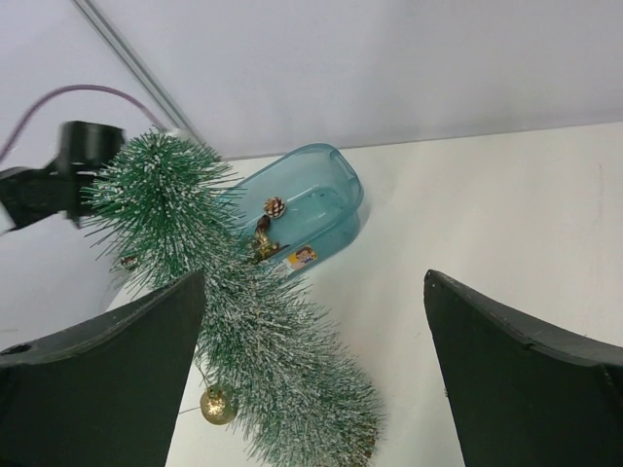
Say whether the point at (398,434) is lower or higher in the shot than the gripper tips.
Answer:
lower
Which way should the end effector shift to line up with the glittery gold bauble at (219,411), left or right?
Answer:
left
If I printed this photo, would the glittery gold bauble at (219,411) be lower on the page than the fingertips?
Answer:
yes
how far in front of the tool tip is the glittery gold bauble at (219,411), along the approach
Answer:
0.015 m
